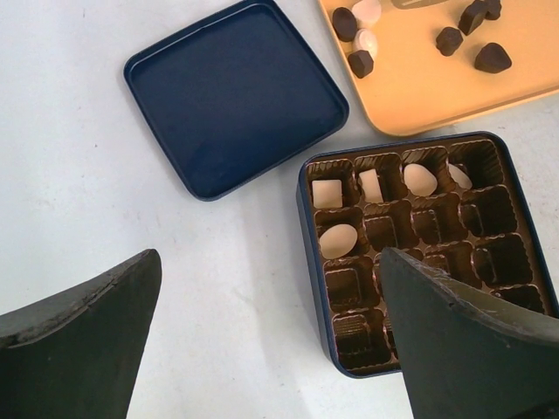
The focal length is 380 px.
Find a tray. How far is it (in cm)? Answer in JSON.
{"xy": [240, 99], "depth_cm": 39.8}
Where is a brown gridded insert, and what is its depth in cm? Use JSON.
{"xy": [461, 229], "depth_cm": 32.4}
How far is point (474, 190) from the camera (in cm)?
33.3
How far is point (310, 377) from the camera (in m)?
0.335
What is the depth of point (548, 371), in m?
0.058
